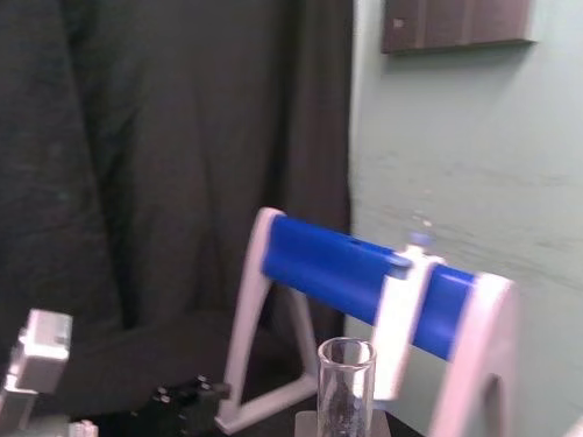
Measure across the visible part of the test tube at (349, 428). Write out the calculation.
True span ≈ 1.5 cm
Endpoints: (318, 428), (369, 428)
Span in pixels = 369 - 318 = 51 px
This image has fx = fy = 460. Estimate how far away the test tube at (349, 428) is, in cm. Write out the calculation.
Depth = focal length × true span / span in pixels = 460 × 1.5 / 51 = 13.5 cm
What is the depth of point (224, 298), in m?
0.925
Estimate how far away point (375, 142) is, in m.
0.898
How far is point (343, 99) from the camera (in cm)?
88.4
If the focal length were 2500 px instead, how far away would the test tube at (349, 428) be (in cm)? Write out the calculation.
Depth = focal length × true span / span in pixels = 2500 × 1.5 / 51 = 73.5 cm
